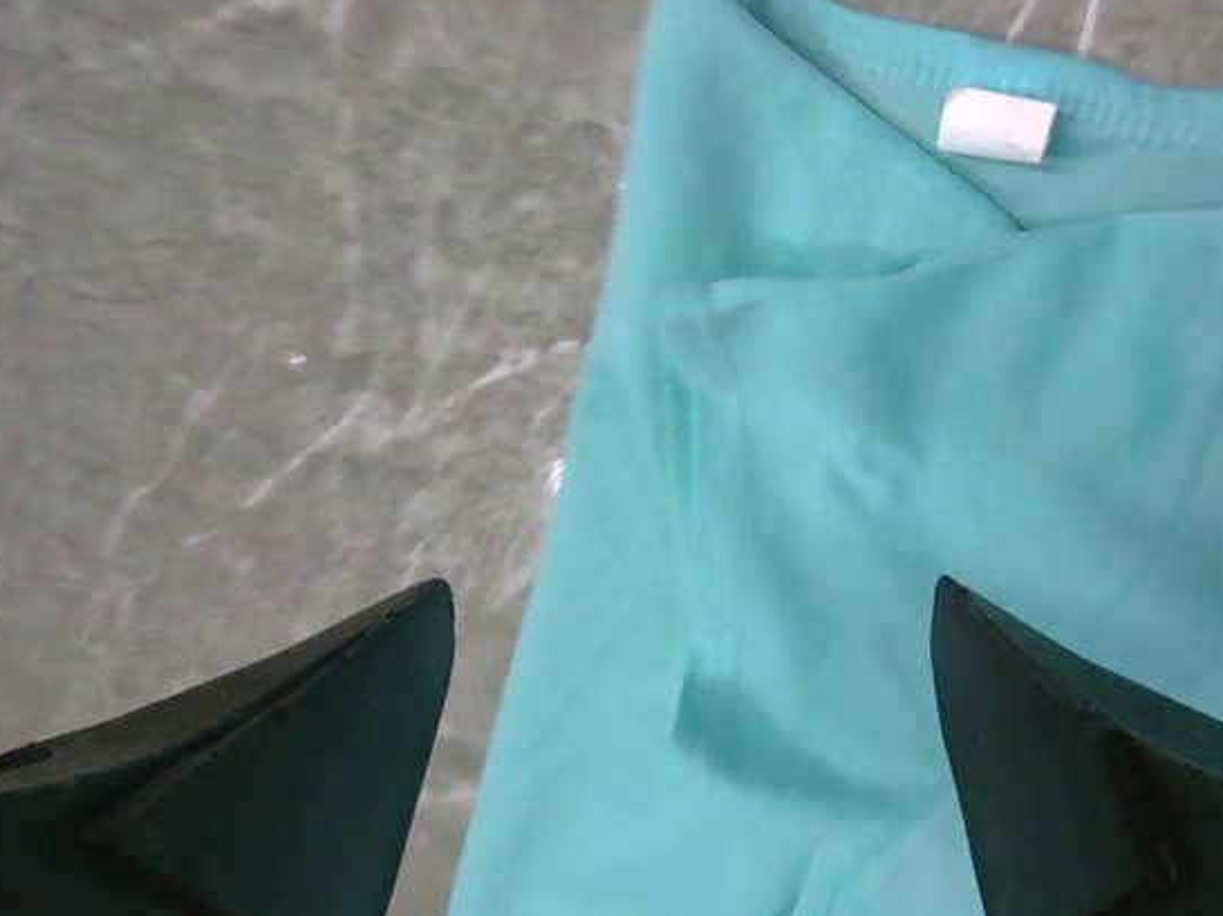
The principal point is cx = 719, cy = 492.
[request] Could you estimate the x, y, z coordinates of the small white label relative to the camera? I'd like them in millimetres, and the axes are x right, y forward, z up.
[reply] (63, 202, 85)
